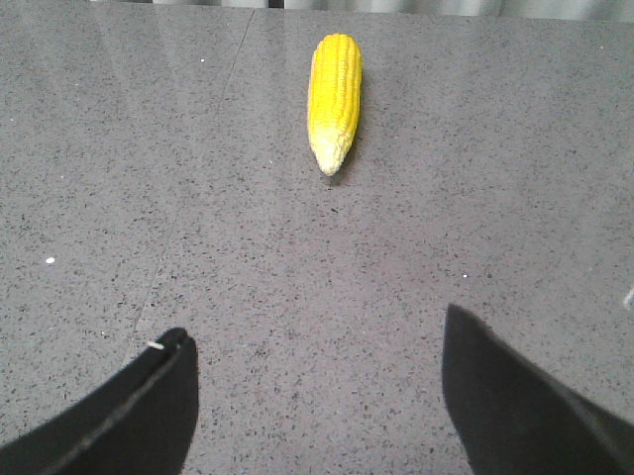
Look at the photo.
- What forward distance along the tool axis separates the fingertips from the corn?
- The corn is 33.6cm ahead.
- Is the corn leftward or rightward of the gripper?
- From what I can see, right.
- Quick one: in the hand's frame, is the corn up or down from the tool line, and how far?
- 2.5cm up in the wrist view.
